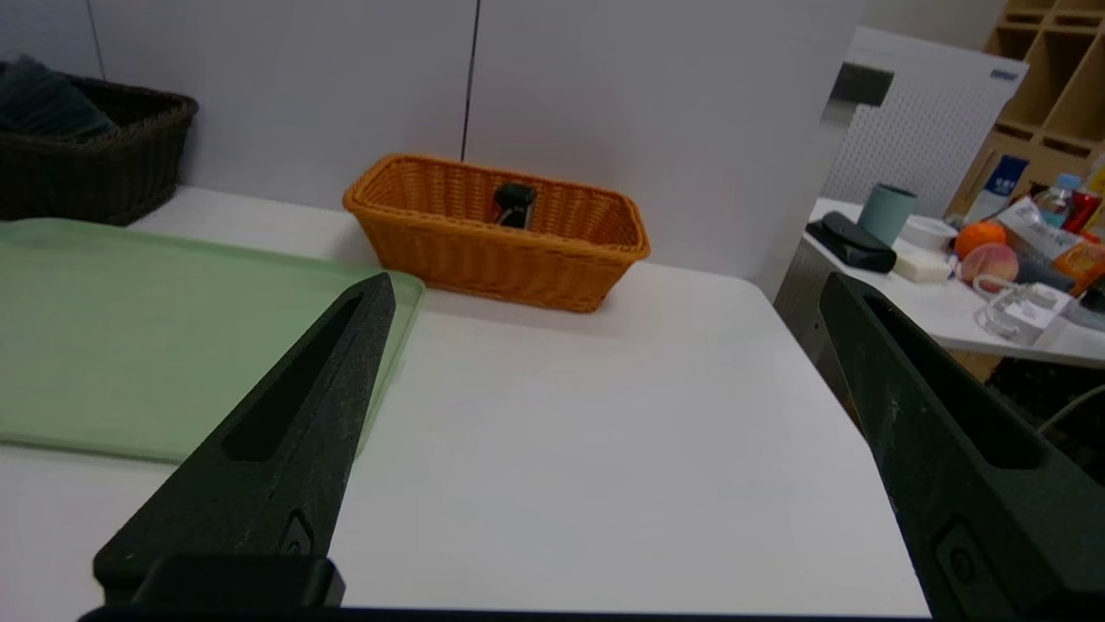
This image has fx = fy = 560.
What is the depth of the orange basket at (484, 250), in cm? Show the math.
Real span ~ 27.1 cm
Opposite edges: (343, 205), (639, 260)
Span in the image = sqrt((639 - 343)**2 + (260 - 205)**2) = 301 px
Distance from the camera = focal length * real span / span in the image = 560 * 27.1 / 301 = 50.4 cm
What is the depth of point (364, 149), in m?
0.663
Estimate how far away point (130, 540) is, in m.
0.060
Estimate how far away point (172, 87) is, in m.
0.628
